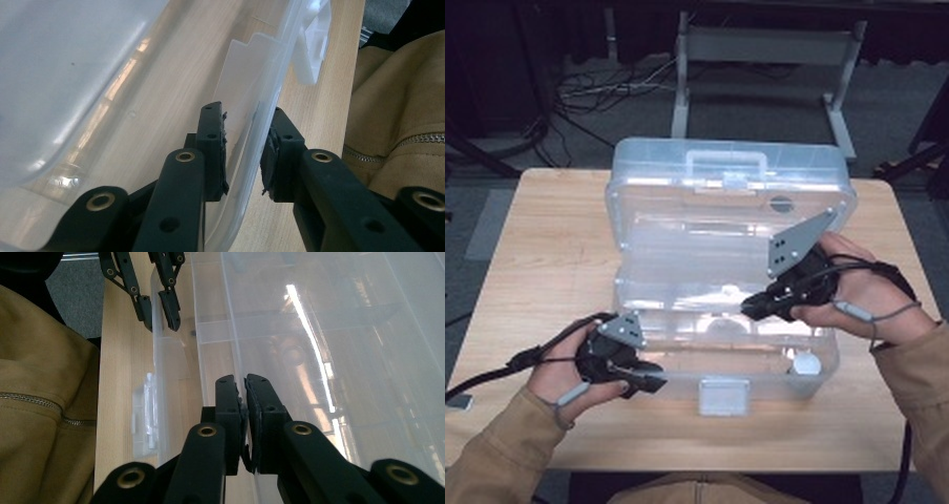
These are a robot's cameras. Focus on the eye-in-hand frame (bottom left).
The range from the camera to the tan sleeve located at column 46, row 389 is 23.2 cm.
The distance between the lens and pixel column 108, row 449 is 25.9 cm.
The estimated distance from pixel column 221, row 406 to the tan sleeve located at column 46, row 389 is 23.4 cm.
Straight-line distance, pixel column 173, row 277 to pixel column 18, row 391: 18.2 cm.
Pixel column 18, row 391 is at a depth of 21.3 cm.
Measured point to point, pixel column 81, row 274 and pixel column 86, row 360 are 110.6 cm apart.
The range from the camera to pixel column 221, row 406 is 8.2 cm.
